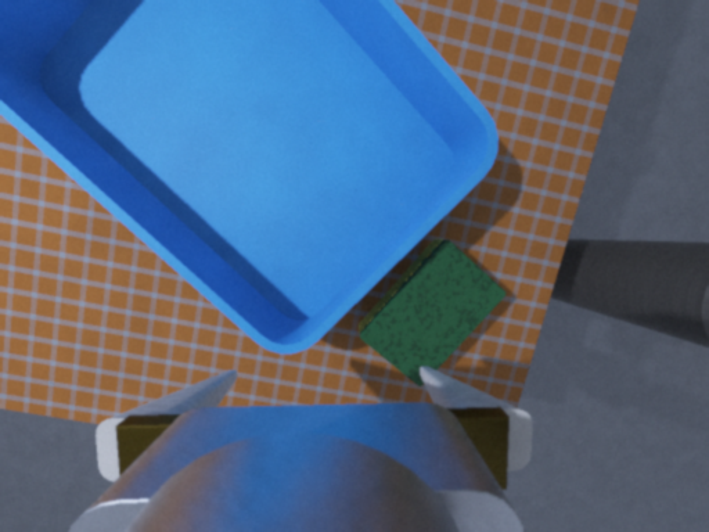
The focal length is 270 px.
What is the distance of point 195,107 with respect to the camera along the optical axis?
187mm

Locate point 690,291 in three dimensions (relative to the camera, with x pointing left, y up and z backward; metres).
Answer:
(-0.266, -0.020, -0.211)

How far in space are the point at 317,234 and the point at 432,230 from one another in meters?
0.089

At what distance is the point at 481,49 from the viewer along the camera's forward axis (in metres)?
0.192

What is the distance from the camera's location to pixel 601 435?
1122 millimetres

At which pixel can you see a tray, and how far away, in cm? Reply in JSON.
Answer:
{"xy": [251, 140], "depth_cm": 19.1}

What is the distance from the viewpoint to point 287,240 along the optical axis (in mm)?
201

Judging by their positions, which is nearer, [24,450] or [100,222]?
[100,222]

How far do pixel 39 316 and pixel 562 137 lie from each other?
42.2 cm

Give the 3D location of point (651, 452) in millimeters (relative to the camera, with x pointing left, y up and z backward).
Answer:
(-1272, -798, -1140)

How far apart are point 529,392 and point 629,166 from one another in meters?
0.942

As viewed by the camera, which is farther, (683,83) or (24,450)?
(24,450)

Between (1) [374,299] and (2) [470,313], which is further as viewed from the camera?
(1) [374,299]

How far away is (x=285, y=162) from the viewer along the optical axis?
0.636 ft

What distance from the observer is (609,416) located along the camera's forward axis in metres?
1.112

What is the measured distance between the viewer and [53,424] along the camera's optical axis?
103.3 cm

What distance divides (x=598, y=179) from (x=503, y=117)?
3.757ft

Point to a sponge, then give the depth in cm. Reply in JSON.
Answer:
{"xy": [429, 309], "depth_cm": 18.7}

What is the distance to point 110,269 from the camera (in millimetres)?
202
